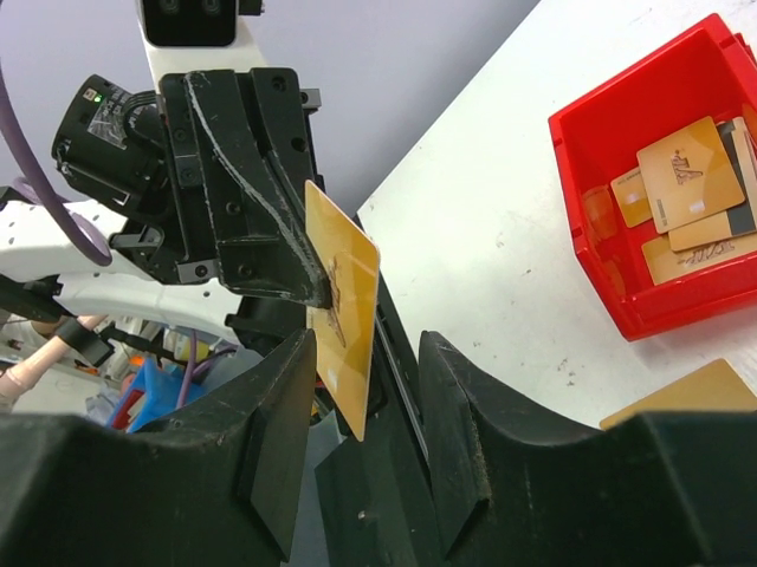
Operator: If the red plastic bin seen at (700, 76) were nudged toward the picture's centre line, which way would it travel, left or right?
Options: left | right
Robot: left
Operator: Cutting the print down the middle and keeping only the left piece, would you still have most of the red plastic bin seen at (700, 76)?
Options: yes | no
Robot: no
